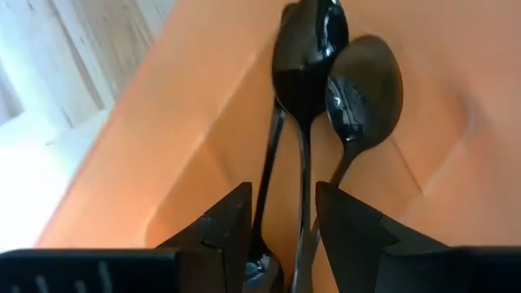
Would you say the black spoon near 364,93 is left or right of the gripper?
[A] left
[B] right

B

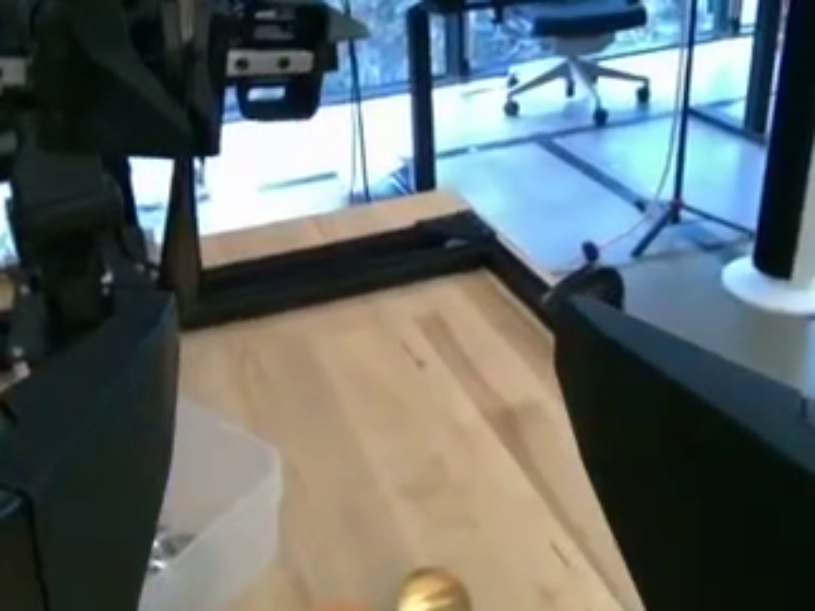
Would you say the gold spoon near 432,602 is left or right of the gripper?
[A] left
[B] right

B

